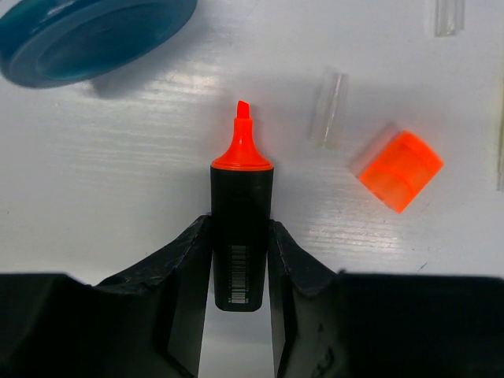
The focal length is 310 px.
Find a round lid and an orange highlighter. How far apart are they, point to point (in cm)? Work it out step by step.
Round lid: pixel (61, 42), depth ≈ 8.4 cm
Orange highlighter: pixel (240, 173), depth ≈ 12.8 cm
Gap across the image ≈ 5.8 cm
Depth gap = 12.8 − 8.4 = 4.4 cm
Distance = √(gap across the image² + depth gap²) = √(5.8² + 4.4²) = 7.3 cm
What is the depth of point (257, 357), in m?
0.174
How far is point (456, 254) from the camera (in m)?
0.167
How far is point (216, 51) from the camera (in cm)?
13.2
